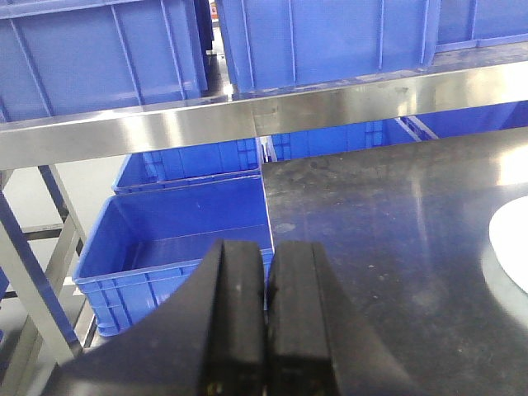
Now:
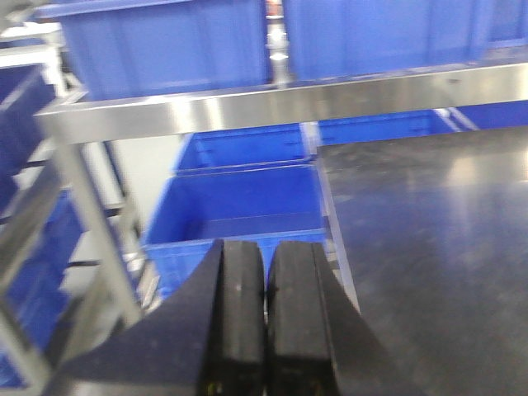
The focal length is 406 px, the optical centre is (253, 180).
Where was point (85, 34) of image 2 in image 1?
out of view
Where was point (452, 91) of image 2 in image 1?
[400, 100]
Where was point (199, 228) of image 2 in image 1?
[144, 251]
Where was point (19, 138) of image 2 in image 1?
out of view
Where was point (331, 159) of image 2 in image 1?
[275, 179]
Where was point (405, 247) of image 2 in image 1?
[359, 284]
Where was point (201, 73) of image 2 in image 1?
[129, 87]
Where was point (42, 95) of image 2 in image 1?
out of view
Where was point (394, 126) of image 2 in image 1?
[346, 131]
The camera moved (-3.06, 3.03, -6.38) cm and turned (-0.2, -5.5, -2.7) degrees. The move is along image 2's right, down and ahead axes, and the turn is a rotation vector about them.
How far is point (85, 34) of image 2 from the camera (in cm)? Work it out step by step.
Match in image 1: out of view, so can't triangulate
Estimated depth ≈ 64.7 cm
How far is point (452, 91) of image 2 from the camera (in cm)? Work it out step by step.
Match in image 1: (400, 100)
Lens distortion: small
With the camera's turn undone = (400, 100) rotated by (0.2, 5.5, 2.7) degrees = (450, 103)
Shift in y = 103 - 91 = 12 px
Pixels from centre = 103 - 180 = -77 px
Depth = (focal length · move down - pixels from centre · move ahead) / shift = (406 · 3.03 - (-77) · (-6.38)) / 12 = (1230.18 - 491.26) / 12 = 738.92 / 12 = 61.6 cm
